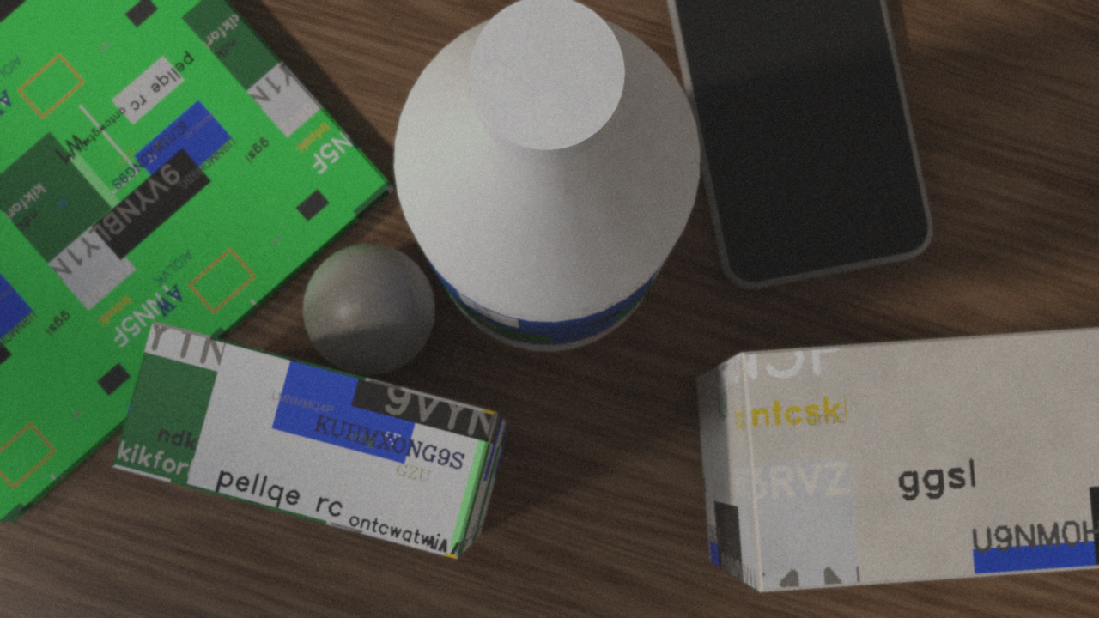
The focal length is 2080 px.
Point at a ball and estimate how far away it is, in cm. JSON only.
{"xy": [368, 309], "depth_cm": 65.5}
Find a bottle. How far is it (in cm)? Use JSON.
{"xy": [547, 172], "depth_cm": 43.2}
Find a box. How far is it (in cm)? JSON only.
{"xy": [311, 441], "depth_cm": 51.9}
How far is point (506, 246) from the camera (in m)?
0.49
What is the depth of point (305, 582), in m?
0.69
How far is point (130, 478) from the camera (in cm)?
69.4
